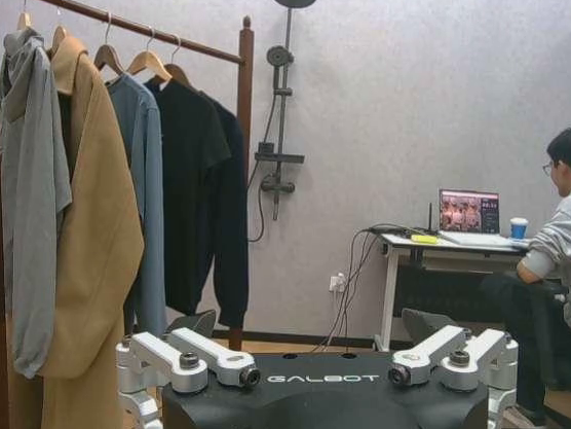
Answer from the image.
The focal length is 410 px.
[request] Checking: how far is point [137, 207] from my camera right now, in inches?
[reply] 34.3
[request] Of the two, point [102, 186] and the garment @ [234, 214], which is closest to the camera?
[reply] point [102, 186]
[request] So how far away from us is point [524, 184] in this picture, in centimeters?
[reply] 231.6
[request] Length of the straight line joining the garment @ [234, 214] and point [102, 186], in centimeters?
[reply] 39.3
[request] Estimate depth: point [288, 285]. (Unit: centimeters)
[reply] 237.4
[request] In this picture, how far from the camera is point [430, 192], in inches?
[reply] 91.4
